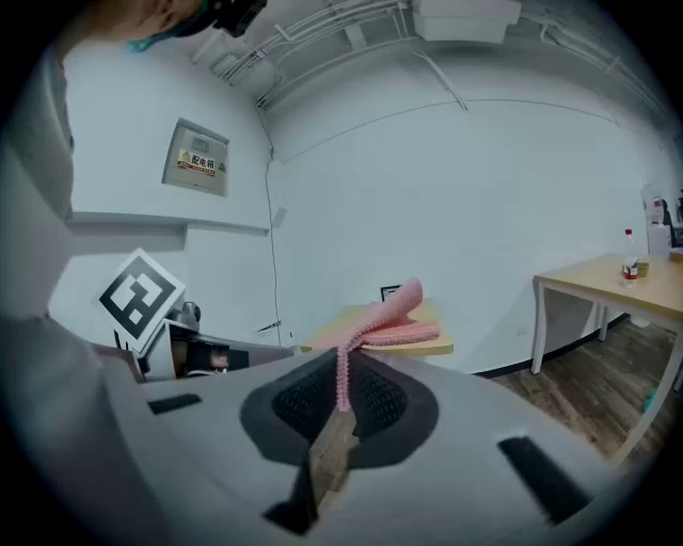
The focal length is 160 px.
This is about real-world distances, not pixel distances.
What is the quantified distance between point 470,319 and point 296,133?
7.056 ft

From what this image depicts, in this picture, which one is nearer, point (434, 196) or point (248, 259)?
point (434, 196)

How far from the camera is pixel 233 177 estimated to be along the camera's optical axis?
103.2cm

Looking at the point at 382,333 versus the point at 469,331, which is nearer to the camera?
the point at 382,333

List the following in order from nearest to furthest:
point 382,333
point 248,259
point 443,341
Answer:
point 382,333 < point 443,341 < point 248,259

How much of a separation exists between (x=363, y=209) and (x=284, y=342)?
116.8 centimetres

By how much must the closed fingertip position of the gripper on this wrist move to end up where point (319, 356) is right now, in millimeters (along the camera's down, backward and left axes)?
(1, 17, 6)

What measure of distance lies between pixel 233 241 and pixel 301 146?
106.4 cm

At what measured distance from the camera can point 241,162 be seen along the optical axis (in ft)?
3.615

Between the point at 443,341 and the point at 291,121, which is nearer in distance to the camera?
the point at 443,341

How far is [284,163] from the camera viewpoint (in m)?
1.372

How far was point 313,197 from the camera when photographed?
4.125 feet

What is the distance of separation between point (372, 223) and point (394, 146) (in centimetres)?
60.3

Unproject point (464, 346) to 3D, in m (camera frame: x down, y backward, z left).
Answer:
(0.528, -0.866, -0.828)

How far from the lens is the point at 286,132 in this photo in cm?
134.3

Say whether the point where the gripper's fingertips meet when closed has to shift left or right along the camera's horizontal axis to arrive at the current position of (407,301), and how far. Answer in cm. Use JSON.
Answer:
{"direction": "right", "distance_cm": 5.8}

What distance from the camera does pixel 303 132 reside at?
1266mm

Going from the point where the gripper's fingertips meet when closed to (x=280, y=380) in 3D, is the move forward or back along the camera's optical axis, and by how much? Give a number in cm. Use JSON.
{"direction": "back", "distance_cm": 5.0}

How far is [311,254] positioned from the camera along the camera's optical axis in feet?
4.234

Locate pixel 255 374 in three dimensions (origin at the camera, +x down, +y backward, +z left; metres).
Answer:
(0.048, -0.059, 0.038)

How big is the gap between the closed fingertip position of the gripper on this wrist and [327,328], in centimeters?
74.4

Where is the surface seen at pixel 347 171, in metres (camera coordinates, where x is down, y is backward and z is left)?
(-0.742, -1.126, -0.044)

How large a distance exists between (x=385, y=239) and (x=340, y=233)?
0.334 m

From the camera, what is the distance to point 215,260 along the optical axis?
35.35 inches

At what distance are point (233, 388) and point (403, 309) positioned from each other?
0.377 feet

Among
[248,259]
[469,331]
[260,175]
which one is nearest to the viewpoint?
[469,331]

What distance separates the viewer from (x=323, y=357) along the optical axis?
0.090 m
